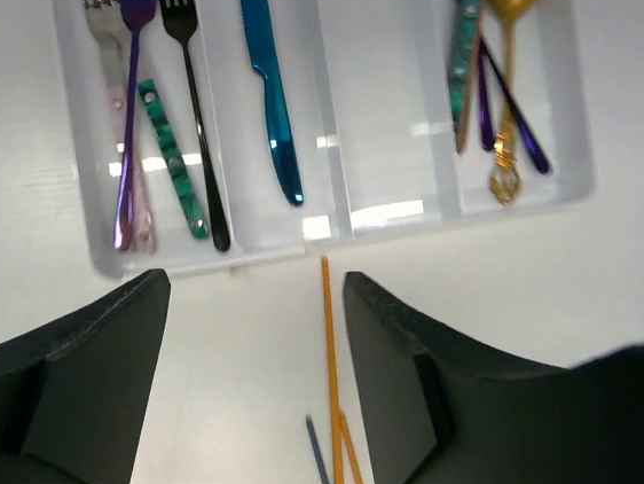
A curtain is raised over the photo from its bottom edge. Which of the blue knife at (266, 72) or the orange chopstick at (332, 372) gets covered first?
Answer:
The orange chopstick.
Suppose the image is rotated 180 degrees. Which of the orange chopstick at (332, 372) or the blue knife at (266, 72) would end up nearer the top edge?
Answer:
The orange chopstick.
